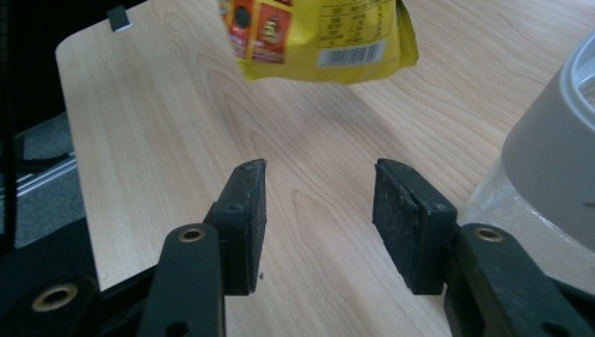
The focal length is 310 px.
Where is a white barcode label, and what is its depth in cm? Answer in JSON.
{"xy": [362, 55], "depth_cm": 14.7}
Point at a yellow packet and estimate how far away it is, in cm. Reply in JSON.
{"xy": [341, 41], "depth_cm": 13.9}
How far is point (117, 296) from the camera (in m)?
0.06
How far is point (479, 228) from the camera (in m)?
0.07
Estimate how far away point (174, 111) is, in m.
0.25
